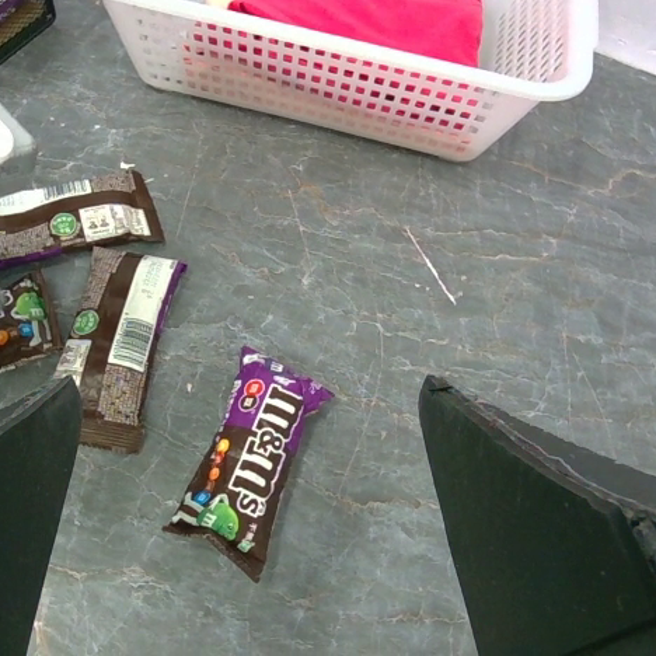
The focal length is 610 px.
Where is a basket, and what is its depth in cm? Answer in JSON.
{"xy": [429, 105], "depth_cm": 40.4}
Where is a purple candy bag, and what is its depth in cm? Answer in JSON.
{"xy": [226, 512], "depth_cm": 30.1}
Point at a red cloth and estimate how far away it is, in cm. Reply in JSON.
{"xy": [412, 17], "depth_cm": 47.0}
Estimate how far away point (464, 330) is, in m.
0.40
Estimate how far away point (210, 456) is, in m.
0.33
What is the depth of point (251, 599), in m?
0.31
